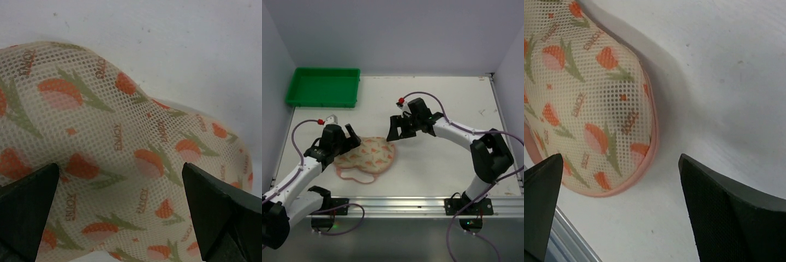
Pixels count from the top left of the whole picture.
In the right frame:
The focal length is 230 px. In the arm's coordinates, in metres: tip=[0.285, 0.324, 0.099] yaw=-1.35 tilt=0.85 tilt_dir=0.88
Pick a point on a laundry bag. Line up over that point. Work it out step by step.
Laundry bag: pixel (569, 78)
Where the gripper would land: (650, 136)
Error right in the image ≈ -0.075 m
Error up in the image ≈ 0.042 m
Image right, in the arm's axes = (cos(yaw), sin(yaw)) = (cos(-1.35), sin(-1.35)) = (0.219, -0.976)
Image up, in the arm's axes = (-sin(yaw), cos(yaw)) = (0.976, 0.219)
Move = error right × image right + error up × image up = -0.075 × (0.219, -0.976) + 0.042 × (0.976, 0.219) = (0.025, 0.082) m
Target = tip + move = (0.285, 0.324) + (0.025, 0.082) = (0.310, 0.406) m
Length of the move = √(0.025² + 0.082²) = 0.086 m
Lined up to begin with (within 0.02 m)? 0.086 ≥ 0.02, so no
